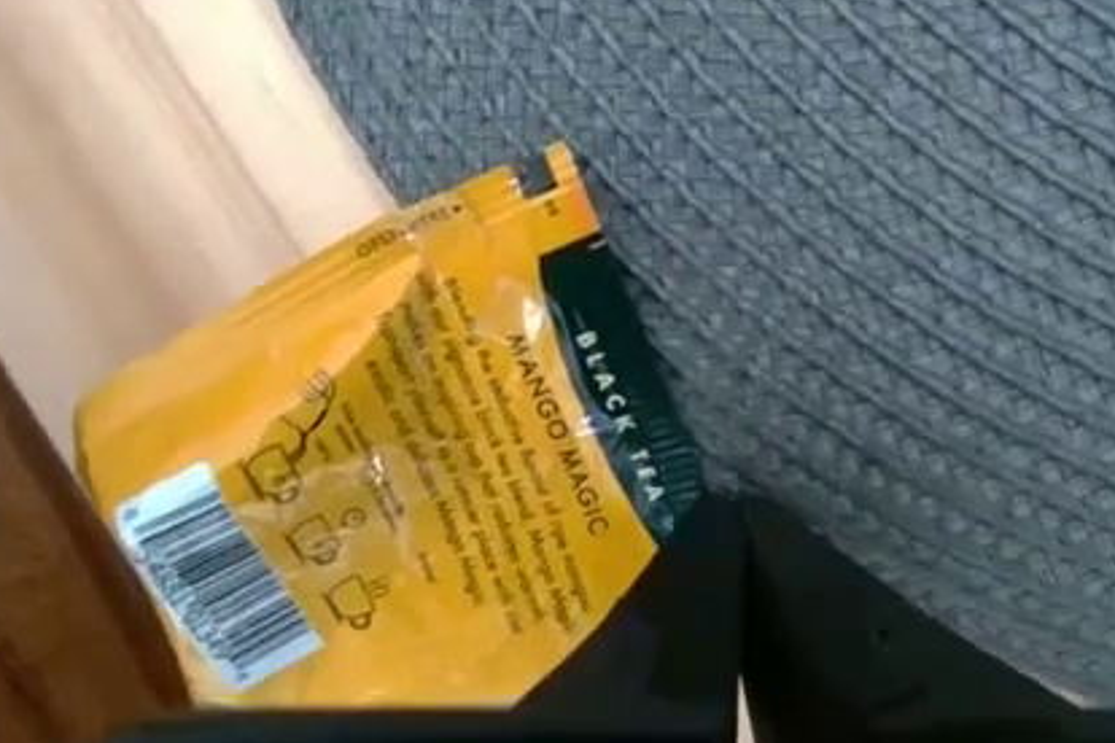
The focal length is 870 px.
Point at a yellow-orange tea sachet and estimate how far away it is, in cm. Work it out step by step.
Location: (389, 461)
Edge pixels: (156, 608), (652, 360)
Apparent span = sqrt((652 - 156)**2 + (608 - 360)**2) = 555 px
Physical span ~ 6.5 cm
Distance from the camera = focal length * physical span / apparent span = 870 * 6.5 / 555 = 10.2 cm
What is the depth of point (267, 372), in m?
0.10
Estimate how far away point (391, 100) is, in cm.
10.2
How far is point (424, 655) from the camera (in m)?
0.11
